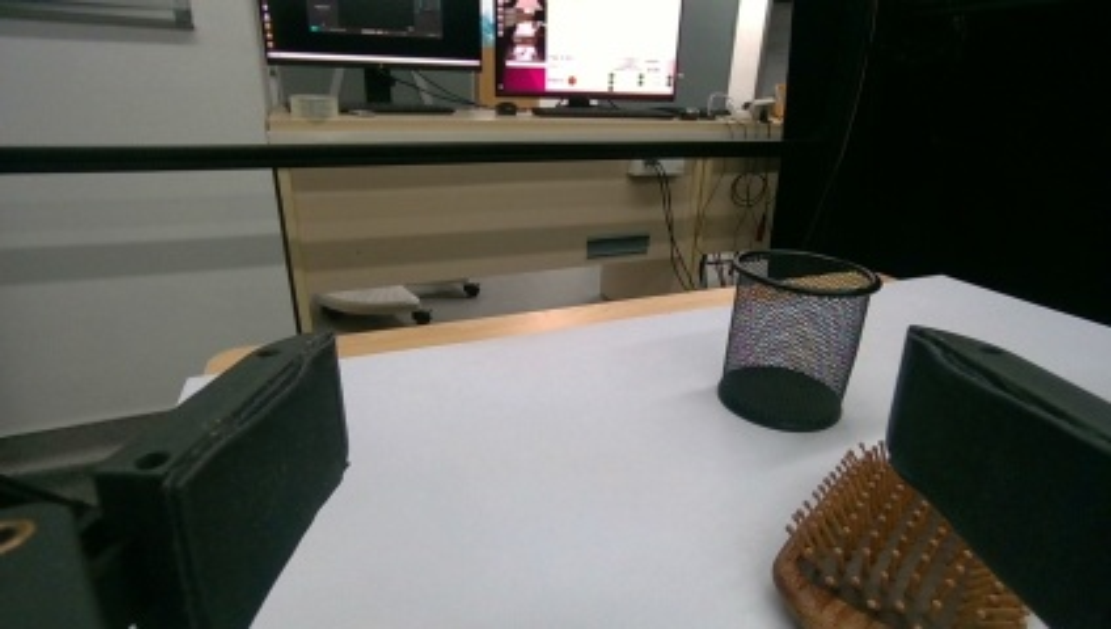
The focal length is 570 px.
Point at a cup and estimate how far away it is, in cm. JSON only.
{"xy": [803, 292], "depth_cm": 33.4}
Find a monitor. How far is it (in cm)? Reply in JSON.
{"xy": [585, 51], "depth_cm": 179.0}
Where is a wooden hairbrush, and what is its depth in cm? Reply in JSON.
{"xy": [876, 570], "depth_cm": 22.1}
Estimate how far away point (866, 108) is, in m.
1.362
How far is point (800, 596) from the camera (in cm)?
22.3
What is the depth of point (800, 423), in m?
0.363
